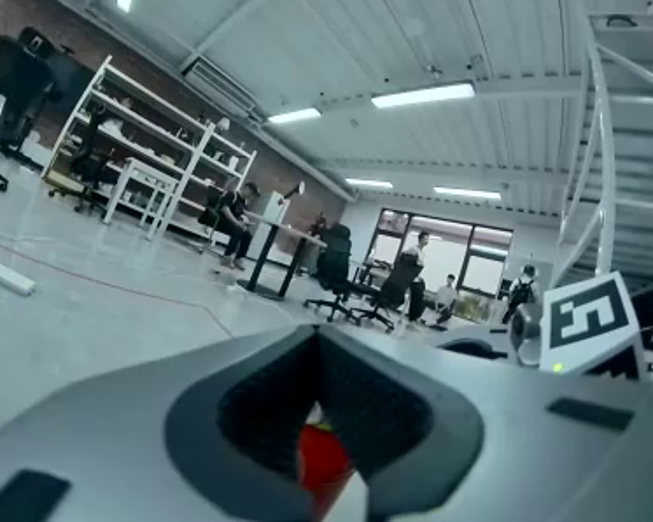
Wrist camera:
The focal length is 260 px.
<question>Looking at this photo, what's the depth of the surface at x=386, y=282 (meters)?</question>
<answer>3.48 meters.</answer>
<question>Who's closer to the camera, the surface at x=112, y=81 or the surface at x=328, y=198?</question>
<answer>The surface at x=112, y=81.</answer>
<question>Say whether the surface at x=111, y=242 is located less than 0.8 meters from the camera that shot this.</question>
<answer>Nope.</answer>
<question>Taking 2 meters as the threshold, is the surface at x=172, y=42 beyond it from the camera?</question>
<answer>Yep.</answer>
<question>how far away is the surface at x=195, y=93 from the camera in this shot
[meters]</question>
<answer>3.77 meters.</answer>
